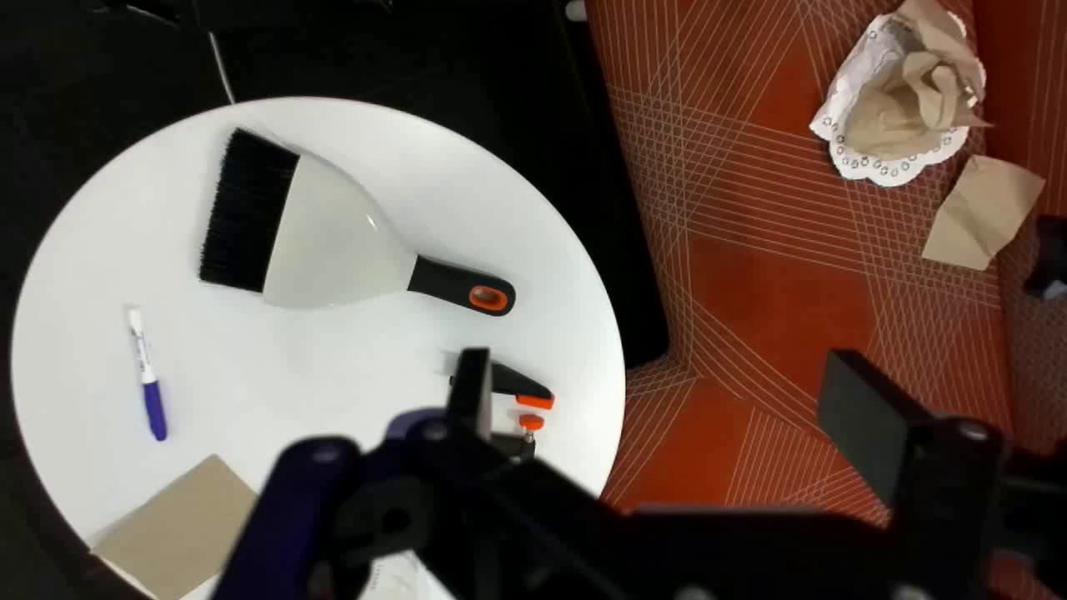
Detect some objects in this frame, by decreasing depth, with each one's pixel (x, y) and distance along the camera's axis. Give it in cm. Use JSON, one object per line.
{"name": "brown paper piece", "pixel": [991, 198], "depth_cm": 91.0}
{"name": "brown paper piece", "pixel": [885, 122], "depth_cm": 83.5}
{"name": "white paper doily", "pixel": [885, 41], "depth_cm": 83.3}
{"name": "crumpled brown paper", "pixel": [904, 109], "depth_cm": 82.9}
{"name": "brown paper piece", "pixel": [935, 87], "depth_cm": 80.7}
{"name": "brown paper piece", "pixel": [182, 537], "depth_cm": 65.3}
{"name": "black orange clamp", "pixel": [527, 392], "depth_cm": 63.0}
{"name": "purple marker", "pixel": [152, 396], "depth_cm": 60.6}

